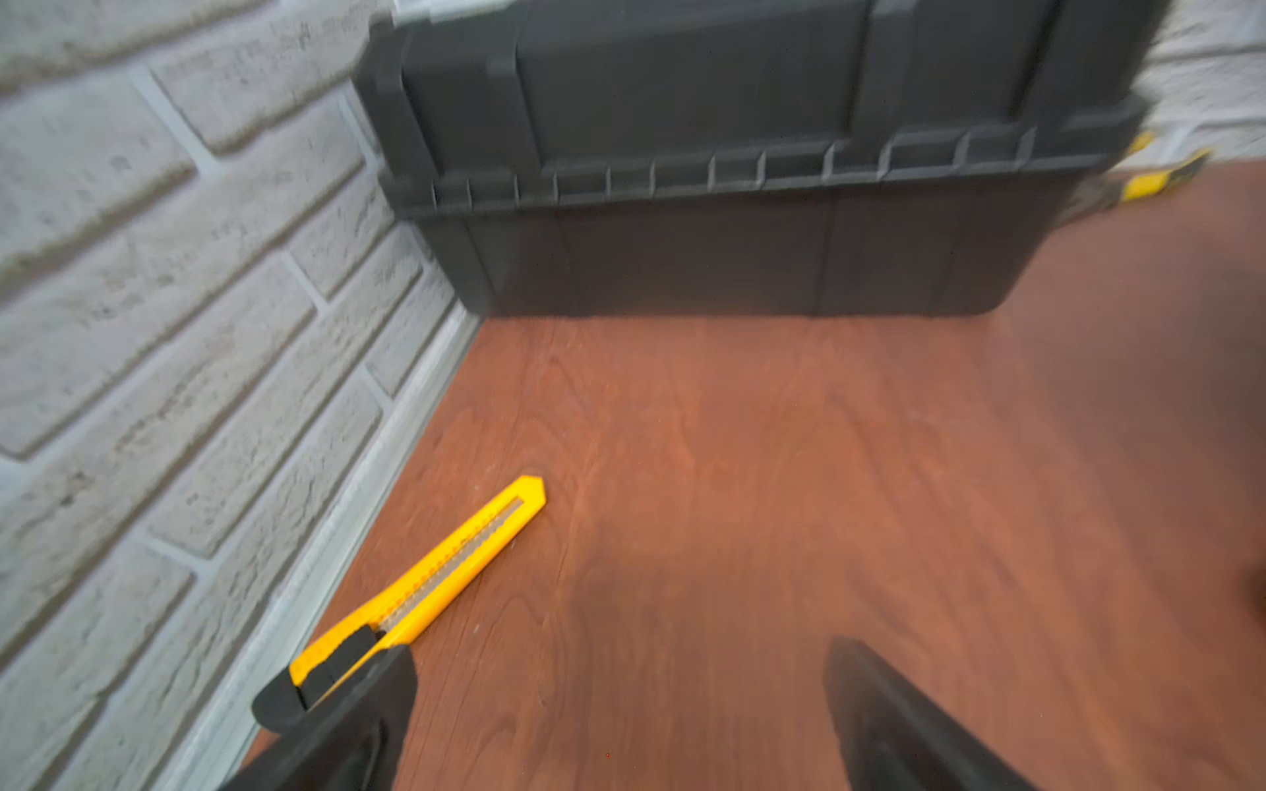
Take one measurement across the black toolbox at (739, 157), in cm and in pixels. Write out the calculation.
Real size ≈ 40.2 cm
Opposite edges: (384, 157), (1118, 157)
Size in pixels = 1118 - 384 = 734 px
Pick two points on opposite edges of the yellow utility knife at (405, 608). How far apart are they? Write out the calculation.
Real size ≈ 3.0 cm
Opposite edges: (388, 586), (423, 630)
Size in pixels = √((423 - 388)² + (630 - 586)²) = 56 px
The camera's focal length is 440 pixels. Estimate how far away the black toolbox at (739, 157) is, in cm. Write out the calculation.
Distance = focal length × real size / size in pixels = 440 × 40.2 / 734 = 24.1 cm
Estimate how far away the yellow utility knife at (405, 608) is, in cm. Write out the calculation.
Distance = focal length × real size / size in pixels = 440 × 3.0 / 56 = 23.6 cm
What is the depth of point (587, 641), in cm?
22.3
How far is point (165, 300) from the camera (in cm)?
21.5
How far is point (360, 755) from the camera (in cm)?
7.2
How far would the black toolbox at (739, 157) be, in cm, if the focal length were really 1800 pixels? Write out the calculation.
Distance = focal length × real size / size in pixels = 1800 × 40.2 / 734 = 98.6 cm
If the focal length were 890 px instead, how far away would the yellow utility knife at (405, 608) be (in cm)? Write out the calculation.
Distance = focal length × real size / size in pixels = 890 × 3.0 / 56 = 47.7 cm
